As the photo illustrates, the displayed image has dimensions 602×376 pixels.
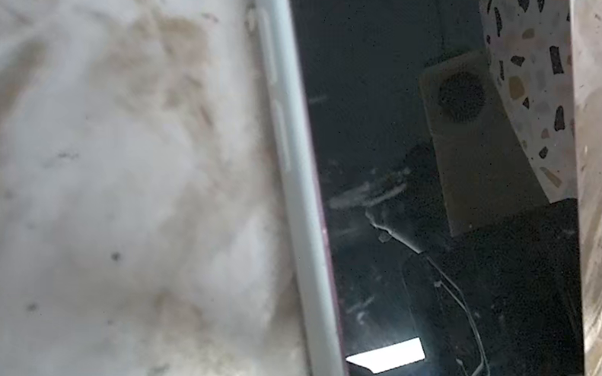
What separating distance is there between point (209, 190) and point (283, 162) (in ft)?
0.045

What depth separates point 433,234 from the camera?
0.107 m

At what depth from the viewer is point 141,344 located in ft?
0.288

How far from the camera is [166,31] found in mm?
86

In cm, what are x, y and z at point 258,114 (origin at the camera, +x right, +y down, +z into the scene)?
(-0.6, -1.2, 9.5)

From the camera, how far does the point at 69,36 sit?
0.080m

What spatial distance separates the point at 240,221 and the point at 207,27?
0.030m

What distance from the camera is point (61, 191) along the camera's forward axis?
0.081 metres

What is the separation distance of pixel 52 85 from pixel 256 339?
5.0 centimetres

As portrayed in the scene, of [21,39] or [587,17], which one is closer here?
[21,39]

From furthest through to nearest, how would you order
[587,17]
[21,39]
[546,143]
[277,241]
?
1. [587,17]
2. [546,143]
3. [277,241]
4. [21,39]

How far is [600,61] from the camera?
15.2 cm

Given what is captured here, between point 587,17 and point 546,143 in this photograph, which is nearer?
point 546,143

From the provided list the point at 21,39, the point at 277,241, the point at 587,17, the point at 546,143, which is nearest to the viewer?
the point at 21,39

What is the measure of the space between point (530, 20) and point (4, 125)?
99 mm

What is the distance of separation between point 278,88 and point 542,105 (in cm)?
6.6

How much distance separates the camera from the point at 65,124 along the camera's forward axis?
0.264 ft

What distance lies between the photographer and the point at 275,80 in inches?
3.64

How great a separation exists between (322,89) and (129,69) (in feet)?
0.098

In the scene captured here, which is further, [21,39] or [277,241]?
[277,241]

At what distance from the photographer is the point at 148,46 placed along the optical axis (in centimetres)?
8.5

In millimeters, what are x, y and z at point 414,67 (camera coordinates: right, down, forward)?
(23, -22, 101)

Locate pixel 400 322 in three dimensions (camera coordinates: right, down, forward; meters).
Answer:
(0.021, 0.026, 0.104)
